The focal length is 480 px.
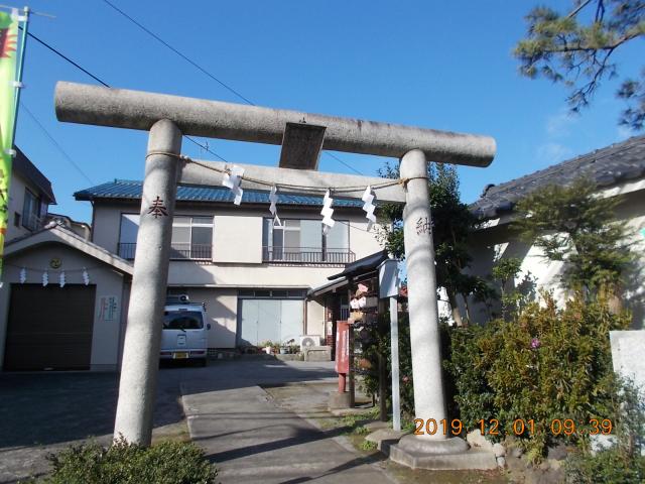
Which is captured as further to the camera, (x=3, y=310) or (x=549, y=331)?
(x=3, y=310)

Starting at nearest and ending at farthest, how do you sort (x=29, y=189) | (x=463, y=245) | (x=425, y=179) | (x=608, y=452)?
(x=608, y=452), (x=425, y=179), (x=463, y=245), (x=29, y=189)

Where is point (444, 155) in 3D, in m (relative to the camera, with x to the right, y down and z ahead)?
(1.69, -1.19, 6.58)

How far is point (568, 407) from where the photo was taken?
186 inches

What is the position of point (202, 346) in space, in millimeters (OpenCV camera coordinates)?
(-4672, 4047, 18484)

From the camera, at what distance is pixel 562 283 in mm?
5902

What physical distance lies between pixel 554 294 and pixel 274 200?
163 inches

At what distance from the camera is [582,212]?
5441mm

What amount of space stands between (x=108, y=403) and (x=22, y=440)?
9.74 ft

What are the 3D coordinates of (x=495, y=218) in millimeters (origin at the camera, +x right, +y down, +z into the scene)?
(2715, -372, 7484)

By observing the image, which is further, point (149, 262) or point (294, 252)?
point (294, 252)

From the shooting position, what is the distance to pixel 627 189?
5469 millimetres

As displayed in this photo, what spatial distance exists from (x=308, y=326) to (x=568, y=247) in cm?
1896

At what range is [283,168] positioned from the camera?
608 centimetres

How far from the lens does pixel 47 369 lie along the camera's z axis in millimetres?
16234

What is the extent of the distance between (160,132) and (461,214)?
4.70 m

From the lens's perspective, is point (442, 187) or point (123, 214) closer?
point (442, 187)

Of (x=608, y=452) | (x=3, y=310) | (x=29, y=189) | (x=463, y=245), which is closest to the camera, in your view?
(x=608, y=452)

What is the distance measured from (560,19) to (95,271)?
52.3 ft

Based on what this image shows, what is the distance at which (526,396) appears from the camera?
4953 millimetres

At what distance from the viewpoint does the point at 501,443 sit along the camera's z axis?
17.8ft

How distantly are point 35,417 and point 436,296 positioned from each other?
7.40 metres

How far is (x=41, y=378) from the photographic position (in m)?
14.3
